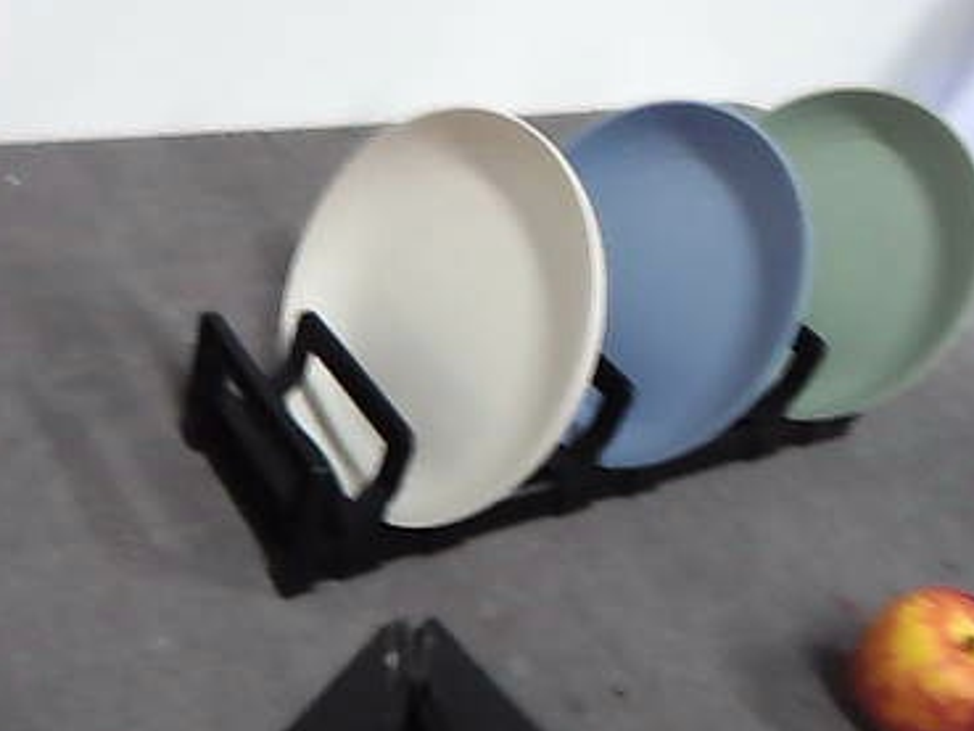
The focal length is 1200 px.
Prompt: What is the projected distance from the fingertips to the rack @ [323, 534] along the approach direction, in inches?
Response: 15.1 in

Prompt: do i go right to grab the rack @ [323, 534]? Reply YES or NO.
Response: NO

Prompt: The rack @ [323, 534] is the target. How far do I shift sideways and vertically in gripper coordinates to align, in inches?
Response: left 1.6 in; down 6.7 in

